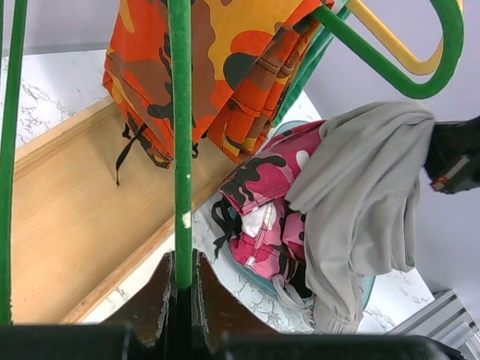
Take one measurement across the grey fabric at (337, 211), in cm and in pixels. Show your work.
Actual size ~ 15.5 cm
Opposite edges: (291, 205), (413, 223)
Size in the image = sqrt((413 - 291)**2 + (223 - 205)**2) = 123 px
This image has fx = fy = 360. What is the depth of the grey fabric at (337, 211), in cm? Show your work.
Depth = focal length * actual size / size in the image = 360 * 15.5 / 123 = 45.4 cm
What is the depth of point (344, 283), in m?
0.462
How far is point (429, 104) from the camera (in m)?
0.689
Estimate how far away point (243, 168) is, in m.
0.528
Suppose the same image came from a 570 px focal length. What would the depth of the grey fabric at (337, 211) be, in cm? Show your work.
Depth = focal length * actual size / size in the image = 570 * 15.5 / 123 = 71.8 cm
